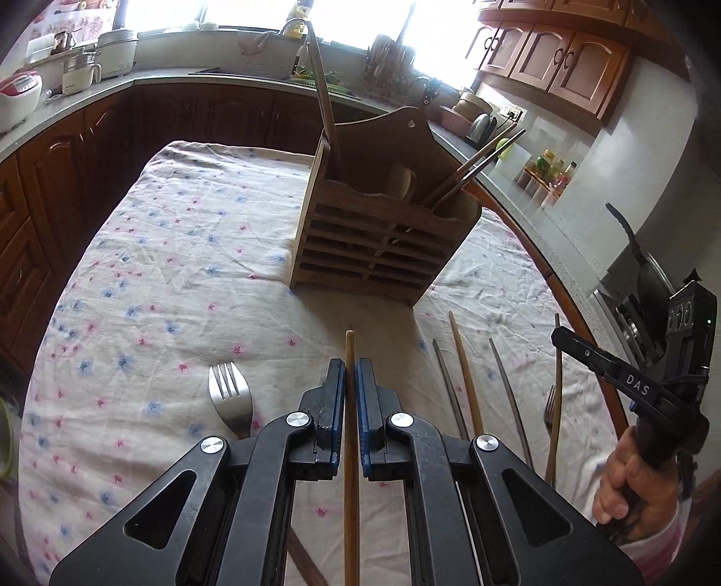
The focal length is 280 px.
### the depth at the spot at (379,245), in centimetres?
23.9 cm

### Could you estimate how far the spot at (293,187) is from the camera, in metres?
0.393 m

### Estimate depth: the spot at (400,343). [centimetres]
26.7 cm

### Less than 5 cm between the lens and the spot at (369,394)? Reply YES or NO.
NO

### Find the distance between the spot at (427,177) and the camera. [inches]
9.9 in

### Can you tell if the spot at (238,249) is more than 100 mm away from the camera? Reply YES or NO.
YES

